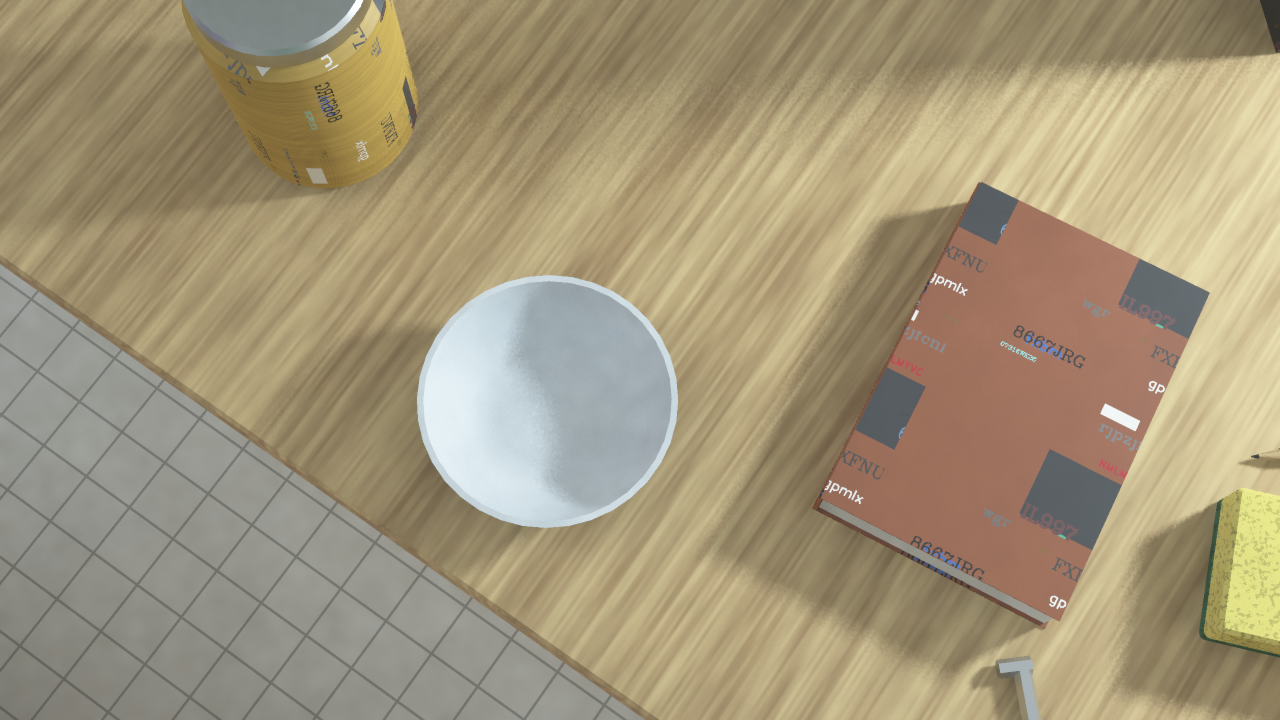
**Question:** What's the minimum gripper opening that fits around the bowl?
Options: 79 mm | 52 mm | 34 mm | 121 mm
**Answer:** 121 mm

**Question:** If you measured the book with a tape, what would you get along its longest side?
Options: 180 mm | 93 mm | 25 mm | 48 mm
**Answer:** 180 mm

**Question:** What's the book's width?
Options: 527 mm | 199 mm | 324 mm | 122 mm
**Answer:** 122 mm

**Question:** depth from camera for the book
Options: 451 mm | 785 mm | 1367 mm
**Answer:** 785 mm

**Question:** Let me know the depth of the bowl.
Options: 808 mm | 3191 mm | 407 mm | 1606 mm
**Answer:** 808 mm

